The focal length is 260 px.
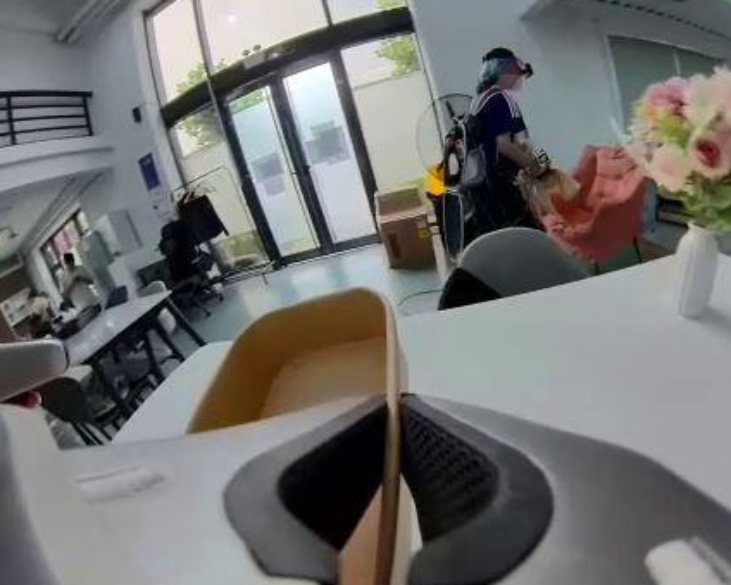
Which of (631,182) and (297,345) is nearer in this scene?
(297,345)

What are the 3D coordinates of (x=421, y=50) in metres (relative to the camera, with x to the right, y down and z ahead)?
(0.547, -2.595, 2.085)

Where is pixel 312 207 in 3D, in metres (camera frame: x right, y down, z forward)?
(-0.689, -1.074, 3.226)

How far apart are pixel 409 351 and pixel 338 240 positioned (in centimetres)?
319.0

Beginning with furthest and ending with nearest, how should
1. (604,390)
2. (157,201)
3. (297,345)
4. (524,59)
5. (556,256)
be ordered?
1. (157,201)
2. (524,59)
3. (556,256)
4. (604,390)
5. (297,345)

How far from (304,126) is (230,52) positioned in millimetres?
1440

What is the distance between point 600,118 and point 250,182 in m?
4.479

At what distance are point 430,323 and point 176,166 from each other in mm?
4193

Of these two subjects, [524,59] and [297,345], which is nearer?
[297,345]

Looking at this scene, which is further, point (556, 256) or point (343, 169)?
point (343, 169)

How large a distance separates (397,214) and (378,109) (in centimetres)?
135.7

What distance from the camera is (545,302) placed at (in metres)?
0.354

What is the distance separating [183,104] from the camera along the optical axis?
2.614m

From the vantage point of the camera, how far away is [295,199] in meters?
3.205

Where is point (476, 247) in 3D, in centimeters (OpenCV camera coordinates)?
(26.2, -10.4, 57.2)

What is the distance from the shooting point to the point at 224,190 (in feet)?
10.372

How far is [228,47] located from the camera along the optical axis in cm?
227.2

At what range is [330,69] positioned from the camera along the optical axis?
2.406 metres

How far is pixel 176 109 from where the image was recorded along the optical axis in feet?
8.687

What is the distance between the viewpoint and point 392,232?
240.7cm

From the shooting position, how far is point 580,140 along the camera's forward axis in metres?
2.108

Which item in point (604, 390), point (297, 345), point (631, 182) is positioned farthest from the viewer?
point (631, 182)

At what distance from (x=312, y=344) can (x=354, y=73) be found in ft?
11.103
